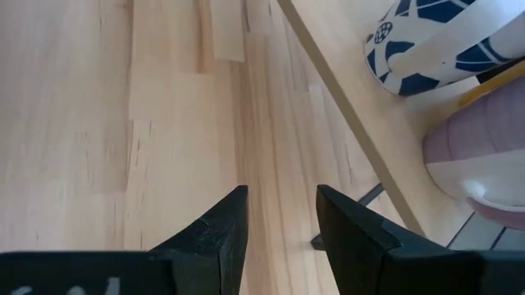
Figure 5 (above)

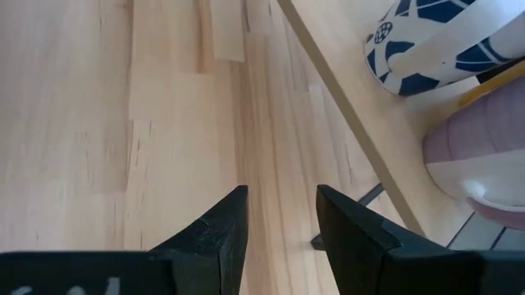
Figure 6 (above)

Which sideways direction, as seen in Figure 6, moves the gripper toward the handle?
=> Right.
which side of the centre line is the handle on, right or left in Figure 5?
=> Right.
